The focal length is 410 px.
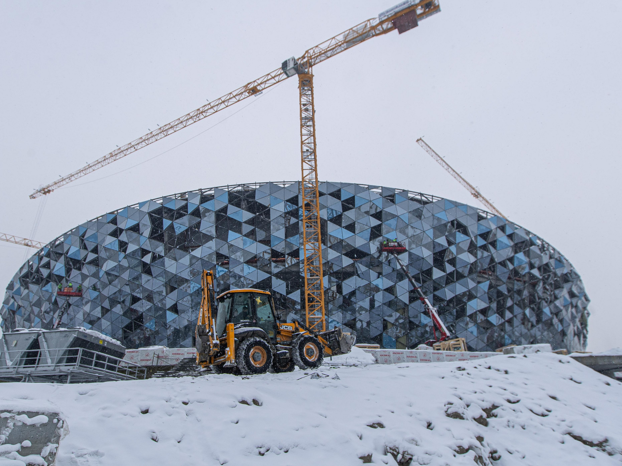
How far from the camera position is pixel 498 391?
33.2ft

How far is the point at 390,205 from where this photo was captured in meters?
36.0

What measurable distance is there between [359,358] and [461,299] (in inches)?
757

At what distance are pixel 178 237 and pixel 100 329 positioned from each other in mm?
10735

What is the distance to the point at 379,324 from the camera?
3344 centimetres

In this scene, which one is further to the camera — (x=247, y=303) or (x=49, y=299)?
(x=49, y=299)

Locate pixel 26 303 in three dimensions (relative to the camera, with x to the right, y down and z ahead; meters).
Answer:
(-28.77, 7.18, 40.01)

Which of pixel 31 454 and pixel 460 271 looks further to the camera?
pixel 460 271

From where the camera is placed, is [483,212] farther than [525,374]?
Yes

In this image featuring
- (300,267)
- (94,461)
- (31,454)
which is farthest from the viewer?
(300,267)

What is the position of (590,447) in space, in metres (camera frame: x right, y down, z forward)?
(5.56, 4.29, 8.45)

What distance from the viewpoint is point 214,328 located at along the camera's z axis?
12.3m

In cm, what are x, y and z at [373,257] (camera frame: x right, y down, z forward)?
(517, 208, 3455)

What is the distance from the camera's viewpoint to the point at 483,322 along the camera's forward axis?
35751 millimetres

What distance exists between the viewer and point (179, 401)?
24.2 feet

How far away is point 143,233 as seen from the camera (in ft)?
116

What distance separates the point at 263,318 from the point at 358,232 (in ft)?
75.0

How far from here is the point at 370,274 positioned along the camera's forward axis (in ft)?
112

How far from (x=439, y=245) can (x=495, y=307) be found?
7.55m

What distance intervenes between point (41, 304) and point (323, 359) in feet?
115

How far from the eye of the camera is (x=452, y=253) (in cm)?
3568

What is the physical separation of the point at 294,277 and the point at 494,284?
17.8 m

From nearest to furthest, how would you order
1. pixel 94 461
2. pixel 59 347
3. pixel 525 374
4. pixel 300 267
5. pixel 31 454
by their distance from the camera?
pixel 31 454
pixel 94 461
pixel 525 374
pixel 59 347
pixel 300 267
